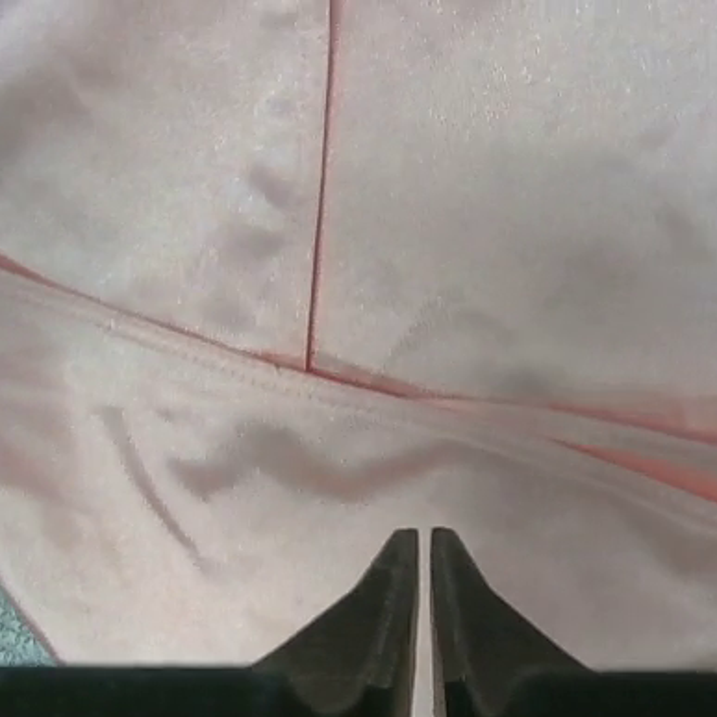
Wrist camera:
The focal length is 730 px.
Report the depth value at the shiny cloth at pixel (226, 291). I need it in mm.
200 mm

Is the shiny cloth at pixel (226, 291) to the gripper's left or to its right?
Left

